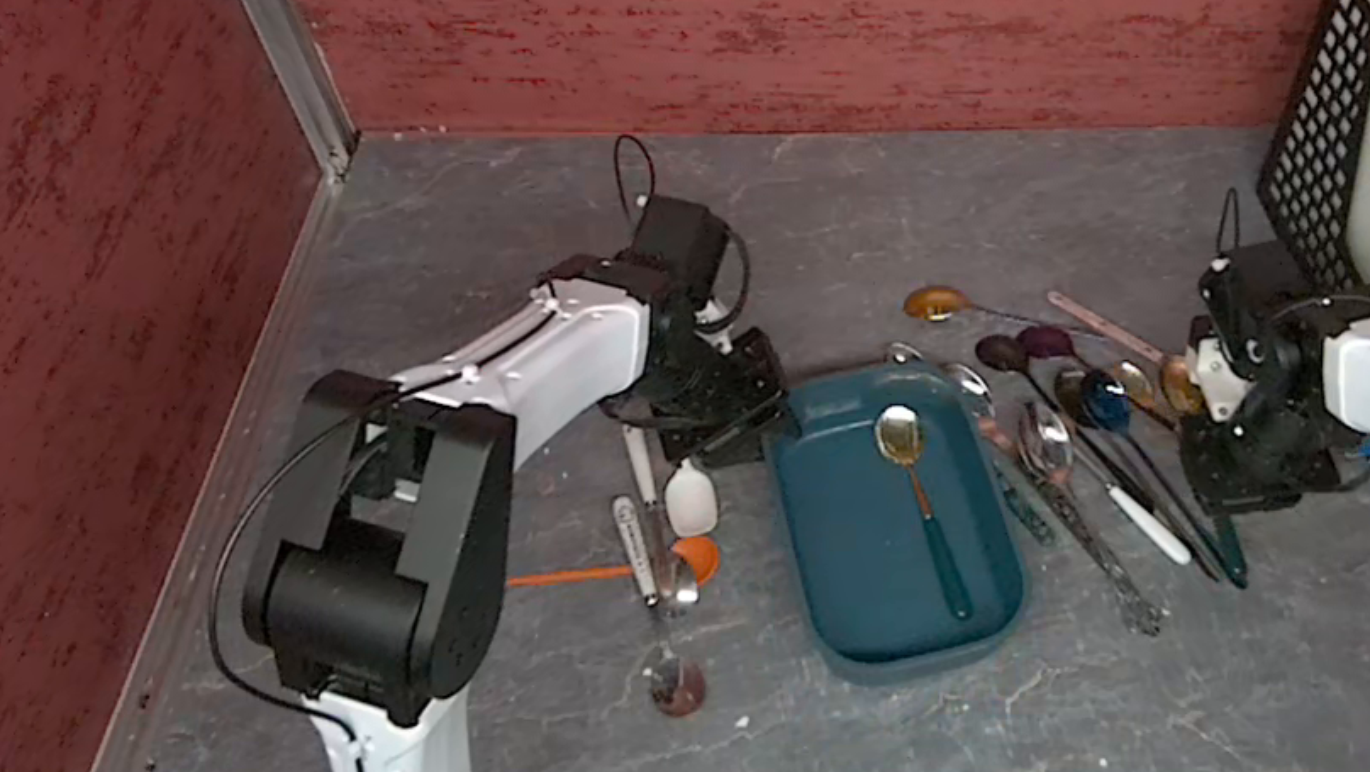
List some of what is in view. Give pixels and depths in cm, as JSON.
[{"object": "gold spoon at back", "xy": [943, 302], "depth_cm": 111.3}, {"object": "ornate silver spoon", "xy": [1045, 435], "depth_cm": 98.4}, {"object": "white handled spoon", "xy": [1118, 496], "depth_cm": 97.3}, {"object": "purple iridescent spoon", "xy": [1013, 353], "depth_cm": 106.9}]
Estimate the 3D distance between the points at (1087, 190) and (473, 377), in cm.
75.2
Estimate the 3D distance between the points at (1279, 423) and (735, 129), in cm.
67.5
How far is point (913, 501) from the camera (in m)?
0.984
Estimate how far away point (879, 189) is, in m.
1.205
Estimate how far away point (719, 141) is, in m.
1.249
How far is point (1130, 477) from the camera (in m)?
0.994
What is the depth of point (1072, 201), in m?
1.193
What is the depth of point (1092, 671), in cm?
89.1
